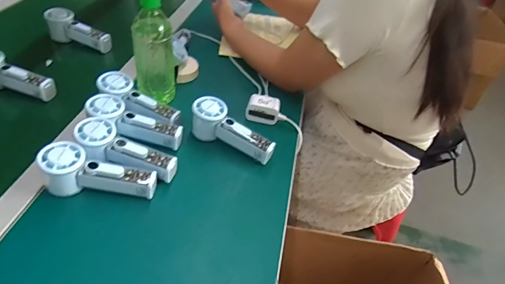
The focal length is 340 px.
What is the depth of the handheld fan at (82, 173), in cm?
49.1
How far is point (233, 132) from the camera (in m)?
0.56
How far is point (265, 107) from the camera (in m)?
0.65
